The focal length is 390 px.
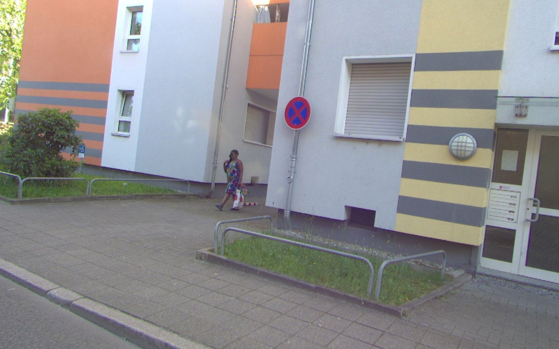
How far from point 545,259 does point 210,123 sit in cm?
922

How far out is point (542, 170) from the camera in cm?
549

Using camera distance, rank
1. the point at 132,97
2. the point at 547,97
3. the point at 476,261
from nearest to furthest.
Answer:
the point at 547,97, the point at 476,261, the point at 132,97

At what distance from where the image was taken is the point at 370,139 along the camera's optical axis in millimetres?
6464

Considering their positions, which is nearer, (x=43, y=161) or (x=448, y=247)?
(x=448, y=247)

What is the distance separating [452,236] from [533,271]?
4.07 feet

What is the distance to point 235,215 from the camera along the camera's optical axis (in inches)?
384

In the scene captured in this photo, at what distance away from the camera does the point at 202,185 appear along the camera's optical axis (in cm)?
1227

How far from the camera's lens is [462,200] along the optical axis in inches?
225

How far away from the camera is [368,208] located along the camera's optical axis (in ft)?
21.3

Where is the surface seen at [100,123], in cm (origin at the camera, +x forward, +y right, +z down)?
(1425, -635, -174)

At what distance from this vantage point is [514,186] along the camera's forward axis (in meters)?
5.68

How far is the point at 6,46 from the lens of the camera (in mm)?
33617

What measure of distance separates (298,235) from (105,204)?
16.1ft

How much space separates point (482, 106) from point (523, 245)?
2.08 metres

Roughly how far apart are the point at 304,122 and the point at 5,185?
7.23 meters

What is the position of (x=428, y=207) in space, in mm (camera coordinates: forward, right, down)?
(5942, 2321, 490)

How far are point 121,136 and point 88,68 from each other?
3.10 m

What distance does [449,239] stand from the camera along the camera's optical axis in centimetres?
577

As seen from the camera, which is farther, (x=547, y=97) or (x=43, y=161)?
(x=43, y=161)

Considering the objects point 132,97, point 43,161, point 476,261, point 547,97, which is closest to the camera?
point 547,97

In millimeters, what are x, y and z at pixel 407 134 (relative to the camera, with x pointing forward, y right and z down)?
(6180, 2080, -627)

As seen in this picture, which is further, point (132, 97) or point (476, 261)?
point (132, 97)
